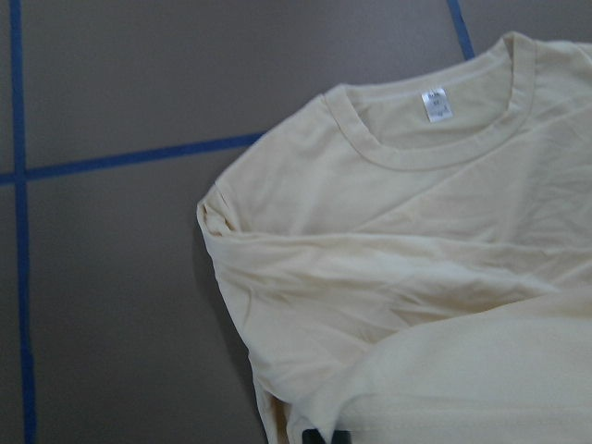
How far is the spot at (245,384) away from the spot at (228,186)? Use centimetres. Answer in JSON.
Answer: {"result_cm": 15.6}
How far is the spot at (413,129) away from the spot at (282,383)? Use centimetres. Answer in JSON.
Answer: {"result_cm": 23.2}
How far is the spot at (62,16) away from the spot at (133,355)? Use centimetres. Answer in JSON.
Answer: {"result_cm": 31.6}
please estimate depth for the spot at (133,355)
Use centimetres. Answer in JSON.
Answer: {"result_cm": 33.3}
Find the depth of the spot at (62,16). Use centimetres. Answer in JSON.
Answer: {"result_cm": 39.7}
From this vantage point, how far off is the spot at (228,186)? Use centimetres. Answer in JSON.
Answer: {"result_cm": 35.2}
